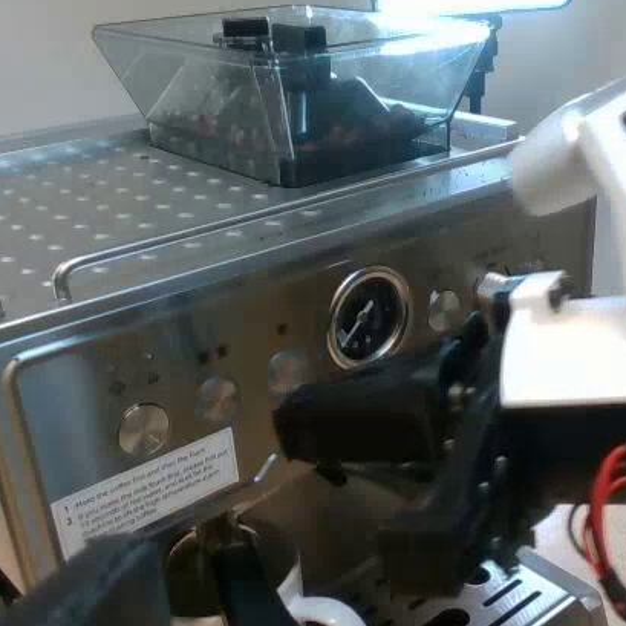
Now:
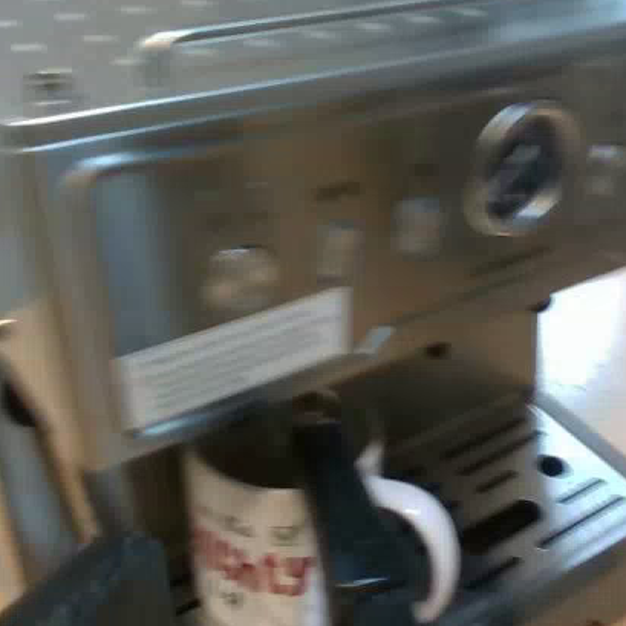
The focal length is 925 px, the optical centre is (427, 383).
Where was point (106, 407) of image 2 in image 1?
[45, 545]
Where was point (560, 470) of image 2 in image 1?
[484, 578]
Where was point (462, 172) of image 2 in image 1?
[315, 328]
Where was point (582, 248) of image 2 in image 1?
hidden
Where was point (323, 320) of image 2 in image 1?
[215, 456]
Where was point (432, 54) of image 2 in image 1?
[272, 246]
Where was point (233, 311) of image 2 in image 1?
[141, 457]
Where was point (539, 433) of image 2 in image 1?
hidden
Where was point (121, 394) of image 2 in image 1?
[56, 533]
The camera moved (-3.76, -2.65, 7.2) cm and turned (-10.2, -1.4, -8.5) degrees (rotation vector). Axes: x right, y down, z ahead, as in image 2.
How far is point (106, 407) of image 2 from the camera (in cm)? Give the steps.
Same point in image 1: (45, 545)
Lens distortion: small
Corrected for the turn = (45, 545) rotated by (10.2, 1.4, 8.5) degrees = (67, 323)
Shift in y = 323 - 407 = -84 px
Pixels from centre = 323 - 383 = -60 px
Depth = (focal length × move down - pixels from centre × move ahead) / shift = (925 × (-2.65) - (-60) × 7.2) / (-84) = (-2451.25 - (-432)) / (-84) = -2019.25 / (-84) = 24.0 cm
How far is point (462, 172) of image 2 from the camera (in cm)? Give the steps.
Same point in image 1: (315, 328)
Lens distortion: small
Corrected for the turn = (315, 328) rotated by (10.2, 1.4, 8.5) degrees = (357, 145)
Shift in x = 357 - 462 = -105 px
Pixels from centre = 357 - 427 = -70 px
Depth = (focal length × move right - pixels from centre × move ahead) / shift = (925 × (-3.76) - (-70) × 7.2) / (-105) = (-3478 - (-504)) / (-105) = -2974 / (-105) = 28.3 cm
